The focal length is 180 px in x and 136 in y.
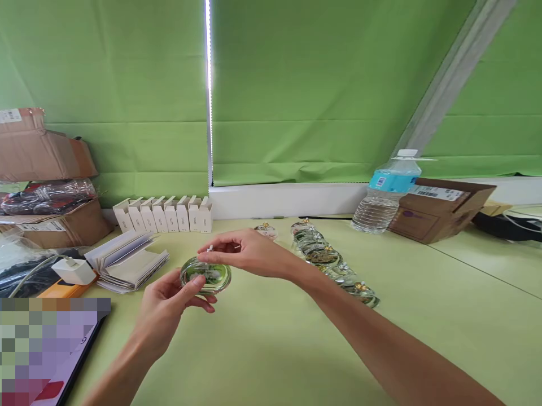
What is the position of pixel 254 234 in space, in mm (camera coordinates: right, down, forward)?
(-22, 52, 228)

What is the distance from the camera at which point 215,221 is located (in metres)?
0.61

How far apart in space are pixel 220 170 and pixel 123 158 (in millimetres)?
327

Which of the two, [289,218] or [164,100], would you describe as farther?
[289,218]

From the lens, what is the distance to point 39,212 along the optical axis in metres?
0.28

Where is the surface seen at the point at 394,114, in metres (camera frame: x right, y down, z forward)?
(0.405, -0.408, 0.763)

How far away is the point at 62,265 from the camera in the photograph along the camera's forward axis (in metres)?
0.23

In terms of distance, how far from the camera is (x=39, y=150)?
0.886 ft

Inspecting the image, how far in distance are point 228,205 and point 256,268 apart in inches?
16.17

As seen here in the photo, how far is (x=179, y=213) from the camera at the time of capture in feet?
1.57

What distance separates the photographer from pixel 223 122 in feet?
1.91

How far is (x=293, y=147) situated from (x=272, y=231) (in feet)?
1.37

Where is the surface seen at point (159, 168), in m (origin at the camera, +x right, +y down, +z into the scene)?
(-0.341, -0.143, 0.477)

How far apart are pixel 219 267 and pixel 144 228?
375mm

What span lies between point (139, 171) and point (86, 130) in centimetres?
21.8

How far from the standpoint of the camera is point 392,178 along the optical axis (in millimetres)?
568

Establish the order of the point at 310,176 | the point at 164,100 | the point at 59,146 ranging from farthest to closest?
the point at 310,176, the point at 164,100, the point at 59,146

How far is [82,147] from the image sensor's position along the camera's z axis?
365 mm

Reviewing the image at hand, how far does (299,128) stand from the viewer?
25.77 inches

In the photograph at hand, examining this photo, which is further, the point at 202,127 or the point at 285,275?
the point at 202,127

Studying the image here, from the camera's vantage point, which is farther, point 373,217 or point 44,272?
point 373,217

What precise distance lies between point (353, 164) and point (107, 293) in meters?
0.95

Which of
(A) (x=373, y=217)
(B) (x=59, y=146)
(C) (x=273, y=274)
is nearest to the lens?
(C) (x=273, y=274)
